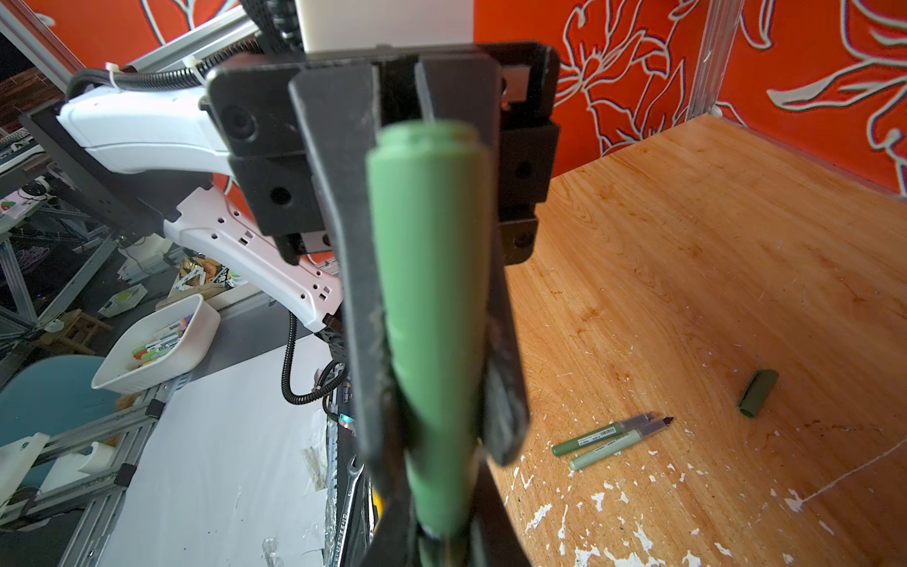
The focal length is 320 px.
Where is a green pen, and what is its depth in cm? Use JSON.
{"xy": [612, 430], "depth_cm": 35.7}
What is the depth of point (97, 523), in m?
0.507
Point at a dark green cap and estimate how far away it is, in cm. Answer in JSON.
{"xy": [763, 381], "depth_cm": 34.3}
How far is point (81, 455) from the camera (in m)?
0.599
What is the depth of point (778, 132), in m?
0.566
